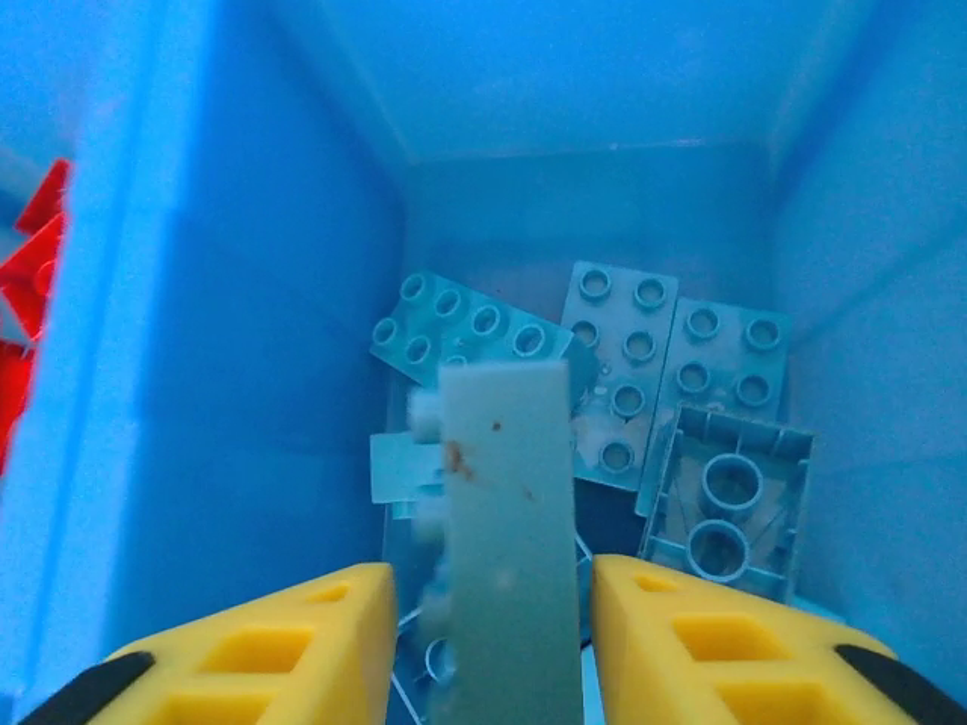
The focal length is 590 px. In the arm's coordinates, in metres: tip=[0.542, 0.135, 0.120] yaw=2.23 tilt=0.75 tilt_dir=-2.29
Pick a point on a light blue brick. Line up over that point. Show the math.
Light blue brick: at (508, 512)
Going straight down, the gripper lands at: (492, 586)
Error right in the image: about 0.005 m
Error up in the image: about 0.011 m
Image right, in the arm's axes = (cos(yaw), sin(yaw)) = (cos(2.23), sin(2.23)) = (-0.612, 0.790)
Image up, in the arm's axes = (-sin(yaw), cos(yaw)) = (-0.790, -0.612)
Move = error right * image right + error up * image up = 0.005 * (-0.612, 0.790) + 0.011 * (-0.790, -0.612) = (-0.012, -0.003) m
Target = tip + move = (0.542, 0.135) + (-0.012, -0.003) = (0.530, 0.132) m
Length of the move = sqrt((-0.012)^2 + (-0.003)^2) = 0.012 m
Lined up already (within 0.02 m)? 0.012 < 0.02, so yes
